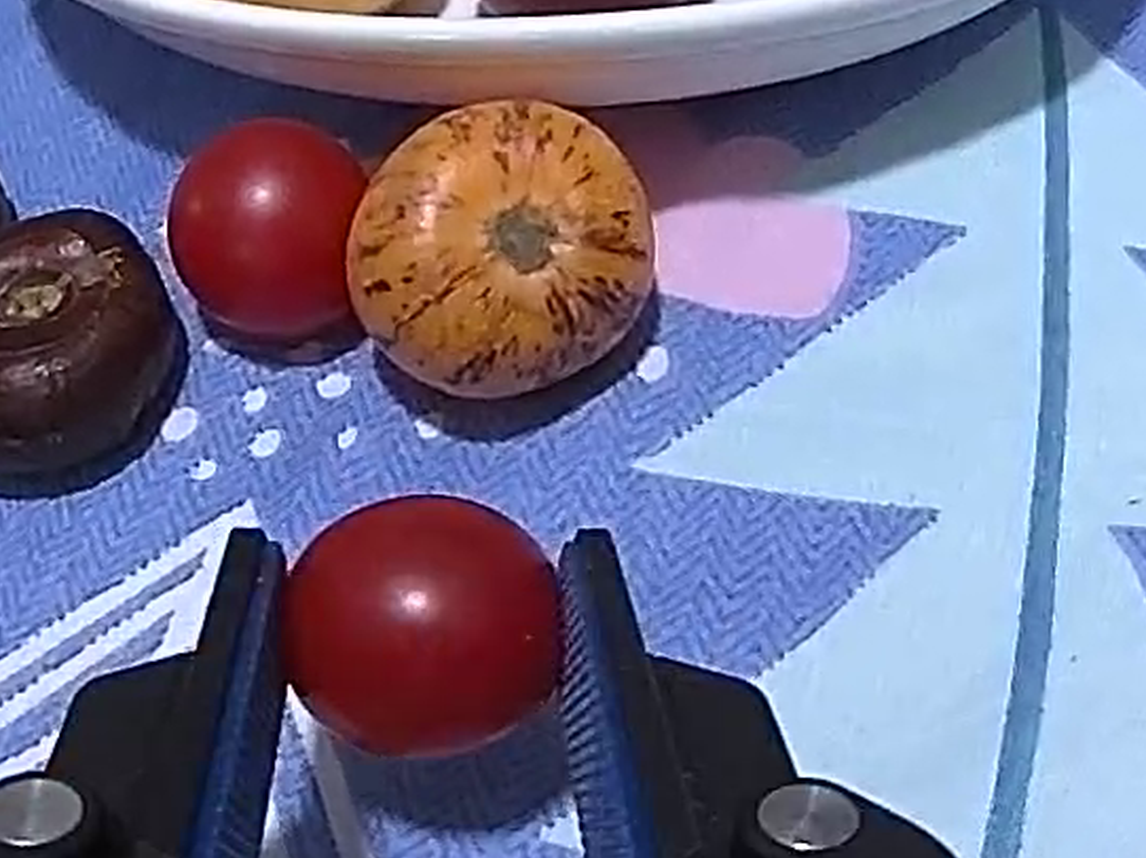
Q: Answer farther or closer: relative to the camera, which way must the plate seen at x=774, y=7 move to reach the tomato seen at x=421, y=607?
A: closer
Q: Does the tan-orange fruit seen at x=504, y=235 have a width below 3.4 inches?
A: yes
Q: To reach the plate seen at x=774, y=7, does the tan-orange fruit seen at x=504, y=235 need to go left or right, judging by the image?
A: right
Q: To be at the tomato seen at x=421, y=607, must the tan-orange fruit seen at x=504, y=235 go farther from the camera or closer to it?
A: closer
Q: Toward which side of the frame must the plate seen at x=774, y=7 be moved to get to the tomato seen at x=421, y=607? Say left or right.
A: left
